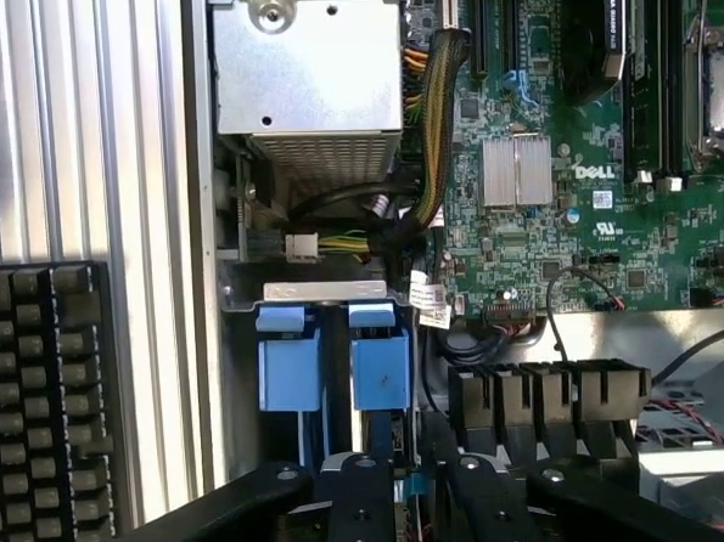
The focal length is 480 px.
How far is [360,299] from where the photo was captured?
17.5 cm

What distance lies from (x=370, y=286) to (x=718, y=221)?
279 millimetres

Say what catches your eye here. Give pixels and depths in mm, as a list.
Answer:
- blue-railed silver-grey disk (381, 371): 175 mm

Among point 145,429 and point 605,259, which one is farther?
point 145,429

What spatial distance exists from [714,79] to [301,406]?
33.9 cm

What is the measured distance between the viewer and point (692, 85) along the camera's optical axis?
31.0cm

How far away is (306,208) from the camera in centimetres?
23.6

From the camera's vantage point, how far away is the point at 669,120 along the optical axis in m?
0.297

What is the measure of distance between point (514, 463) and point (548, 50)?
25.7cm

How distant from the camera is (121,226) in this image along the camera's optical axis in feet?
1.093

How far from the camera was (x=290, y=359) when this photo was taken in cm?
17.4

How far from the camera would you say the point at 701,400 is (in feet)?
0.947

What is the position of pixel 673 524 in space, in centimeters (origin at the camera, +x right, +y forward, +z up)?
(5.7, 8.4, -4.6)

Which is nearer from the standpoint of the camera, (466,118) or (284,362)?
(284,362)

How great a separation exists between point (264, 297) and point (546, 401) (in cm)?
15.5

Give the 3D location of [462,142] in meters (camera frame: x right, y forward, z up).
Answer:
(0.066, 0.311, 0.083)

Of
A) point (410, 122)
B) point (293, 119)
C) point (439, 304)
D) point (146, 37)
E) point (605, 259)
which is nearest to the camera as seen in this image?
point (293, 119)

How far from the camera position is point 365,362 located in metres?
0.175
